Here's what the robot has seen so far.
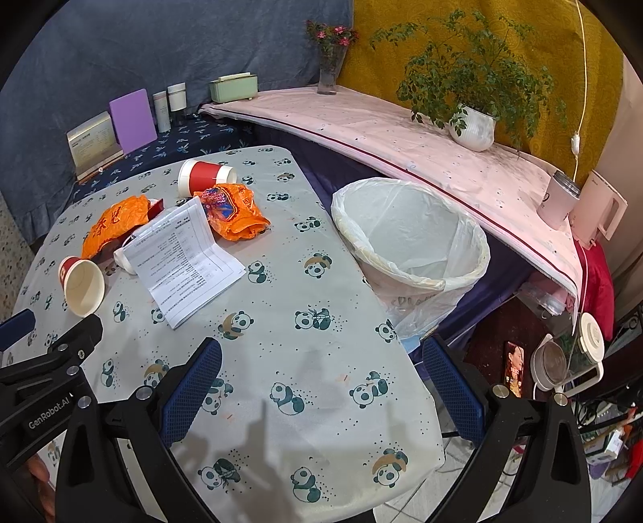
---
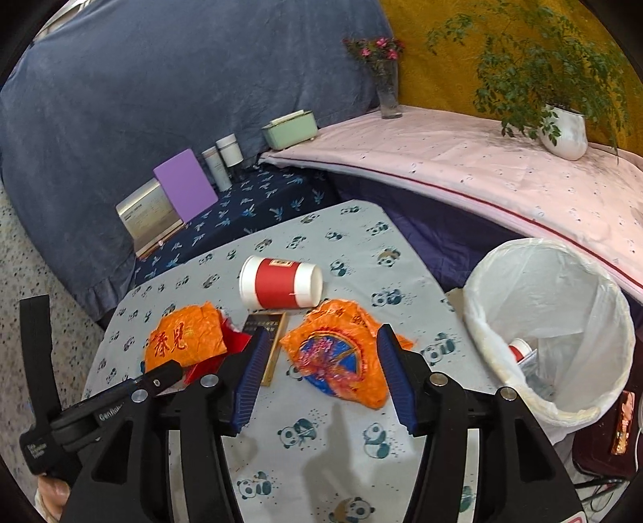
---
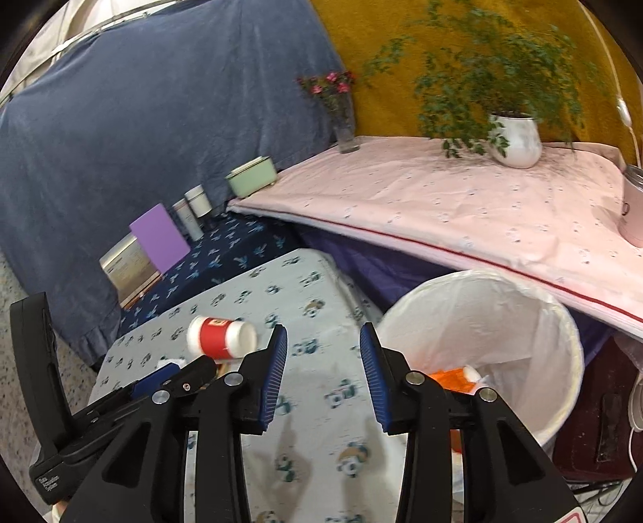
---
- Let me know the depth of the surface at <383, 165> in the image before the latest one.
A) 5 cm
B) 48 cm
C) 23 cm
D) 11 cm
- B
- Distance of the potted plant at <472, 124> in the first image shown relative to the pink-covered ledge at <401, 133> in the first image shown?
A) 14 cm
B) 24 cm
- B
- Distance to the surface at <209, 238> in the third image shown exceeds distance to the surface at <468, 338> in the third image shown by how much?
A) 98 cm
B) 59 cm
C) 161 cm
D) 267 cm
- B
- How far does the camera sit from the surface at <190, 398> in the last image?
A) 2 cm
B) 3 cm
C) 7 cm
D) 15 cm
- C
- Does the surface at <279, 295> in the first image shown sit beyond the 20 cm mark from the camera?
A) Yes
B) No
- A
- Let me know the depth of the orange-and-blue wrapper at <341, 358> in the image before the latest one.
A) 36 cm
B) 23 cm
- B
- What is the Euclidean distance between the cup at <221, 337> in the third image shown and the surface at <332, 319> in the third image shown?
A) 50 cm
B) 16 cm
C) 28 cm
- B
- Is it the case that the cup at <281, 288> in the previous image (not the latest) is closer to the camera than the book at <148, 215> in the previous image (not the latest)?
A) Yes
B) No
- A
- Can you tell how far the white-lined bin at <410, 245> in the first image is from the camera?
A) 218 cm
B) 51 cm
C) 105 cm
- B
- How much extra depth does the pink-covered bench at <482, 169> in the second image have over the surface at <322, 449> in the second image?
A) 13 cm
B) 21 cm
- B
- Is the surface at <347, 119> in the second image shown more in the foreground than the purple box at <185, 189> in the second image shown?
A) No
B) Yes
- A
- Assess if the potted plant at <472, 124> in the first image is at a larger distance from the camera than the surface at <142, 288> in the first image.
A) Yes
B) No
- A
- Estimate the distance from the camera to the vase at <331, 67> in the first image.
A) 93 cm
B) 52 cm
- A
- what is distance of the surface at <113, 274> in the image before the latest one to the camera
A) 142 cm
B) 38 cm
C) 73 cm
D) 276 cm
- C
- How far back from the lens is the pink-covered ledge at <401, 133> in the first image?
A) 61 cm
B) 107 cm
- A
